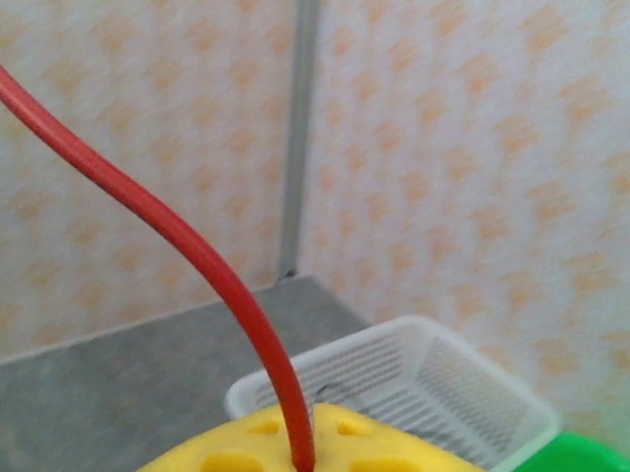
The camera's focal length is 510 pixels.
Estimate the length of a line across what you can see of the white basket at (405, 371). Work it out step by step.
True span ~ 30.3 cm
Edges: (326, 344), (558, 433)
Apparent span = sqrt((558 - 326)**2 + (433 - 344)**2) = 248 px
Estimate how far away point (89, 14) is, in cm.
69.9
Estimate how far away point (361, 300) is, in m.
0.939
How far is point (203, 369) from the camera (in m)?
0.785
